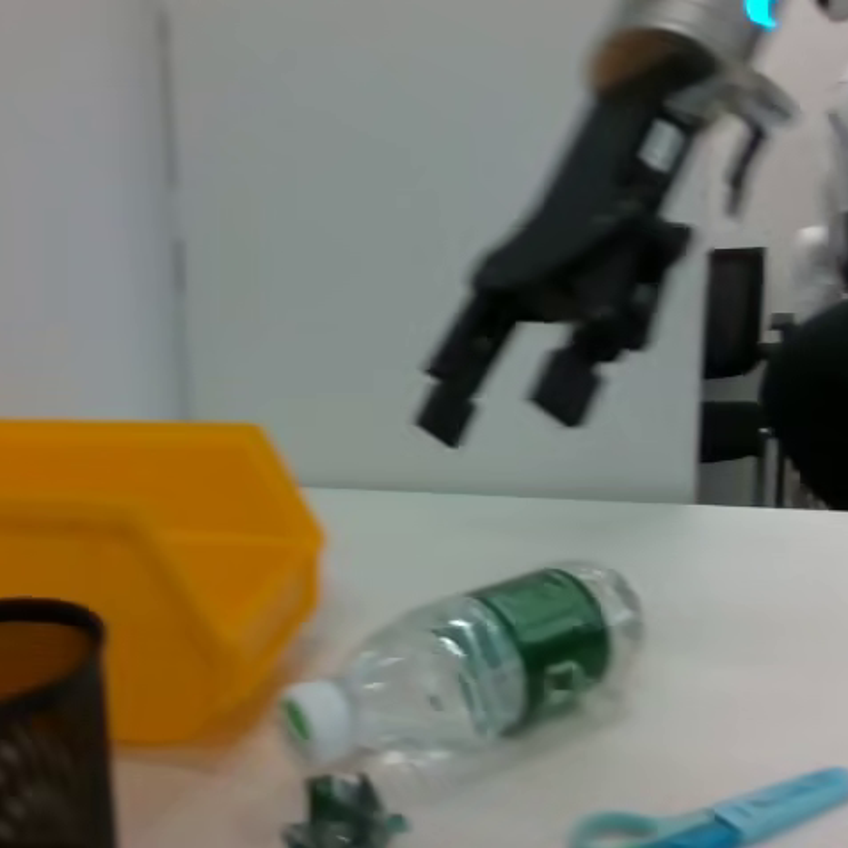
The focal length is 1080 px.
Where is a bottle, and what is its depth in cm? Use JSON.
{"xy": [496, 665], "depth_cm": 44.3}
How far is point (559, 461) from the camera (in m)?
0.806
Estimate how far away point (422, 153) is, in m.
0.785
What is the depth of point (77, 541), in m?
0.448
